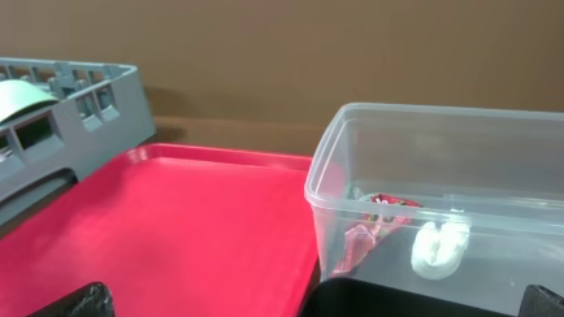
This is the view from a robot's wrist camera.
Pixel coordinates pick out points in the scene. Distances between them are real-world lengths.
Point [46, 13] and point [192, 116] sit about 0.286 m from each other.
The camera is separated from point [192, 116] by 0.709 m.
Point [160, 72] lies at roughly 0.688 m from the camera.
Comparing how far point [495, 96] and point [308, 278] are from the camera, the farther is point [495, 96].
